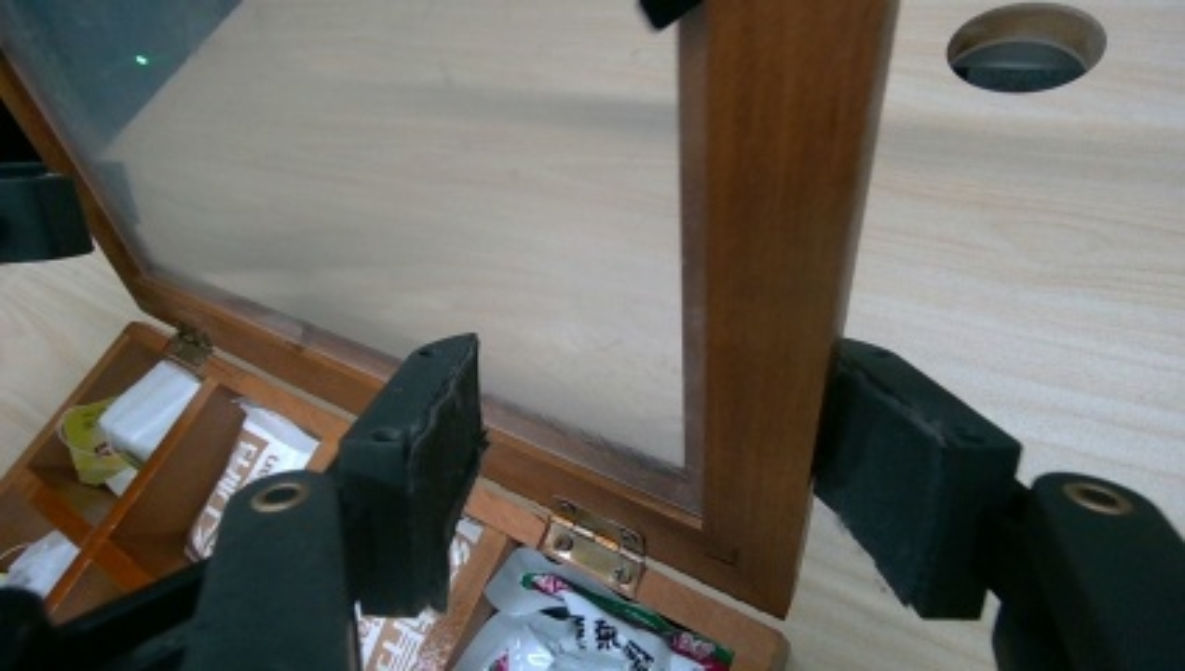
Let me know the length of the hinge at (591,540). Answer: Approx. 2.4cm.
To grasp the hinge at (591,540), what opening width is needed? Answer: Approx. 1.2cm.
